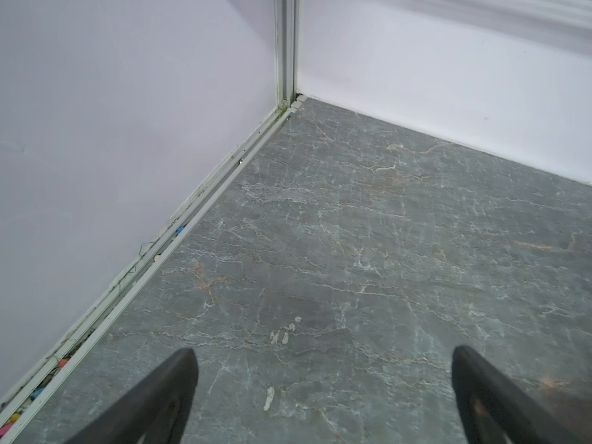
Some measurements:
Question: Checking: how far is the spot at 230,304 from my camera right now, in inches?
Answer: 11.1 inches

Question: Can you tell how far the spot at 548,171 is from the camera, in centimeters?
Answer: 44.5 centimeters

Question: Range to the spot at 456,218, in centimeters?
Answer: 35.8 centimeters

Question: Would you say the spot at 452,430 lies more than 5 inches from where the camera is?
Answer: Yes

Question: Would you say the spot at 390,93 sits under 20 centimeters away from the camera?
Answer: No

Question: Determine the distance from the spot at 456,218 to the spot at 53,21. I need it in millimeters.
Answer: 468 millimeters

